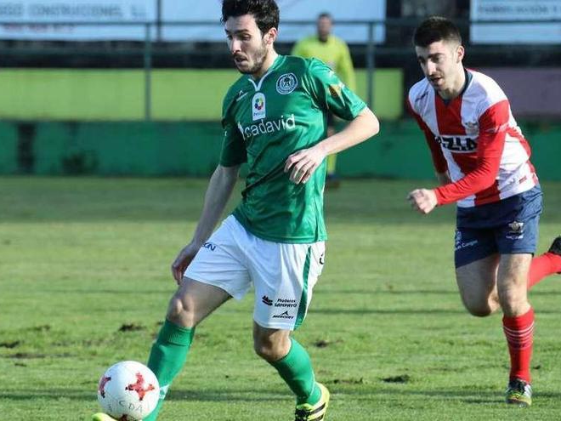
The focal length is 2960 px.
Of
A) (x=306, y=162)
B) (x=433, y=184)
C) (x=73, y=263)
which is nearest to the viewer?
(x=306, y=162)

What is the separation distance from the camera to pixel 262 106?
12656mm

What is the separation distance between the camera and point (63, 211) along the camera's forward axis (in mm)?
35317

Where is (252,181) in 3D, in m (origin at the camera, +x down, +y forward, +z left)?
(-0.13, 12.84, 0.12)

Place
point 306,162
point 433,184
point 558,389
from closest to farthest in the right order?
1. point 306,162
2. point 558,389
3. point 433,184

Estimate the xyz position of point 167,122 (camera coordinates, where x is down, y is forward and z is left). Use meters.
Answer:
(-1.34, 45.39, 1.73)

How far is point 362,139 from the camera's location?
12567 millimetres

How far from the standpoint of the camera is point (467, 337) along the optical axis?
18733 mm

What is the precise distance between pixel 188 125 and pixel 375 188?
194 inches

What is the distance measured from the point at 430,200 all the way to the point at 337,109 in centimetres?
56

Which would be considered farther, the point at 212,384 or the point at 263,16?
the point at 212,384

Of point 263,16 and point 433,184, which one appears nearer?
point 263,16

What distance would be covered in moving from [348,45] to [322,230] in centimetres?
3376

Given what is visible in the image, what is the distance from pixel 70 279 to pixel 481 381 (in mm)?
9006

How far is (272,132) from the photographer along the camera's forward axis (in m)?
12.6

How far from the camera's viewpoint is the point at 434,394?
49.6 ft

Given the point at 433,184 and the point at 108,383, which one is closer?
the point at 108,383

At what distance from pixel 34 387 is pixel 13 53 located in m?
32.4

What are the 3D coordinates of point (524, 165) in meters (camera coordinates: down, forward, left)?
(-0.23, 15.22, -1.25)

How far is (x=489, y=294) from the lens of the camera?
15.4 meters

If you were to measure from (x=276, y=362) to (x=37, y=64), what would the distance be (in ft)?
116

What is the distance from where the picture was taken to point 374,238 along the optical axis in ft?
97.7

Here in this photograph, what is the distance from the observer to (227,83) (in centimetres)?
4687
